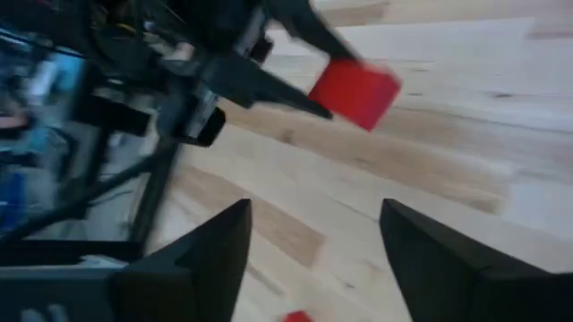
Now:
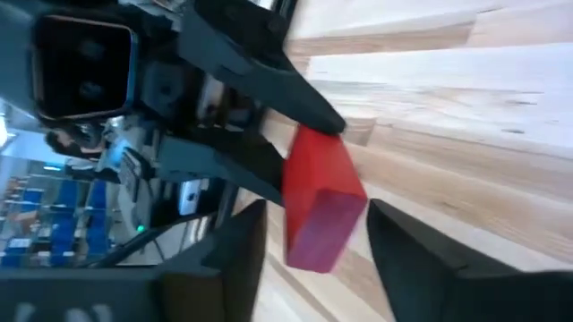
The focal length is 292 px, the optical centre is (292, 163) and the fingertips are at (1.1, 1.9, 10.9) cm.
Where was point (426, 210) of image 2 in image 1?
[343, 167]
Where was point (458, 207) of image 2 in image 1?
[370, 161]
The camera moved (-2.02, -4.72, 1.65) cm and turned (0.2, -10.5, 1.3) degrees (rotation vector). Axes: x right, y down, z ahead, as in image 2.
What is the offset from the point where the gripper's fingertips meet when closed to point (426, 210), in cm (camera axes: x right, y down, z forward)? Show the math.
Match in image 1: (343, 167)
Lens distortion: small
With the camera's turn undone = (343, 167) rotated by (-0.2, 10.5, -1.3) degrees = (401, 166)
Disparity in y = 166 − 210 = -44 px
Pixels from centre = 166 − 163 = 3 px
Depth = (focal length × move down − pixels from centre × move ahead) ÷ disparity = (292 × (-4.72) − 3 × 1.65) ÷ (-44) = (-1378.24 − 4.95) ÷ (-44) = -1383.19 ÷ (-44) = 31.4 cm
Right of the camera ≈ 14.6 cm
Down from the camera ≈ 5.1 cm
Offset = (right, down, depth) − fingertips = (14.6, 5.1, 31.4) − (1.1, 1.9, 10.9) = (13.5, 3.2, 20.5) cm
Between the fingers? no
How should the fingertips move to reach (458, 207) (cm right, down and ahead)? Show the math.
Match in image 1: (370, 161)
Lens distortion: small
With the camera's turn undone = (370, 161) rotated by (-0.2, 10.5, -1.3) degrees = (431, 159)
Disparity in y = 159 − 207 = -48 px
Pixels from centre = 159 − 163 = -4 px
Depth = (focal length × move down − pixels from centre × move ahead) ÷ disparity = (292 × (-4.72) − (-4) × 1.65) ÷ (-48) = (-1378.24 − (-6.6)) ÷ (-48) = -1371.64 ÷ (-48) = 28.6 cm
Right of the camera ≈ 16.5 cm
Down from the camera ≈ 4.3 cm
Offset = (right, down, depth) − fingertips = (16.5, 4.3, 28.6) − (1.1, 1.9, 10.9) = (15.4, 2.4, 17.7) cm
Between the fingers? no
